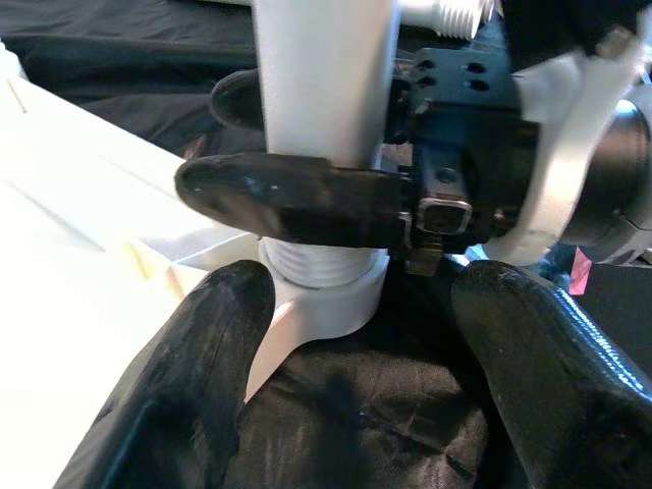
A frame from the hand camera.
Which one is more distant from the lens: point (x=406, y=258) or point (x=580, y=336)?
point (x=406, y=258)
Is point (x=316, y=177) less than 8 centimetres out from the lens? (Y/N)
N
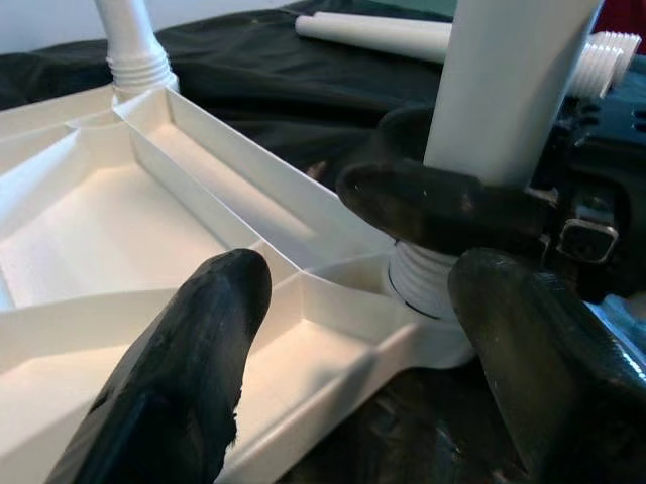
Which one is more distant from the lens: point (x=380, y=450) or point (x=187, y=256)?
point (x=187, y=256)
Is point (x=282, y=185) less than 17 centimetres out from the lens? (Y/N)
N
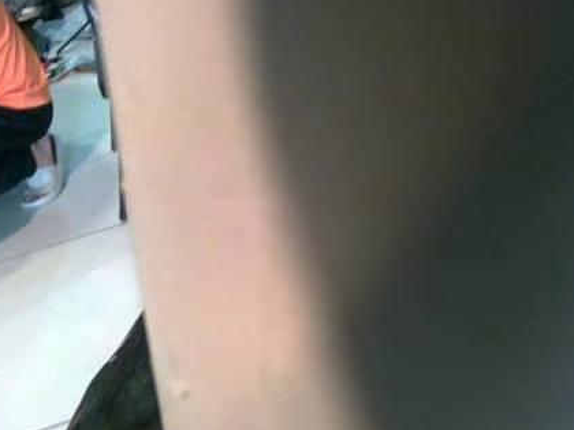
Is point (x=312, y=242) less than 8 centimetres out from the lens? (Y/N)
Y
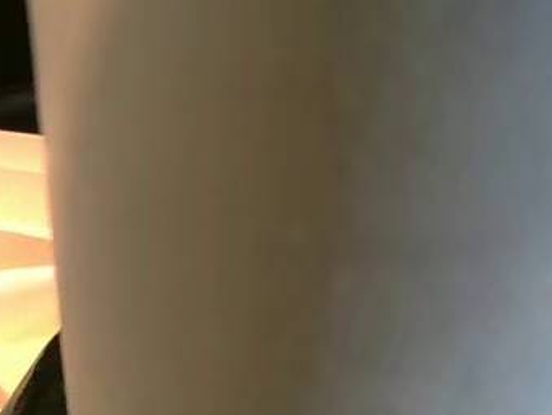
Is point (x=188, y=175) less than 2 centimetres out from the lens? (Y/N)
N
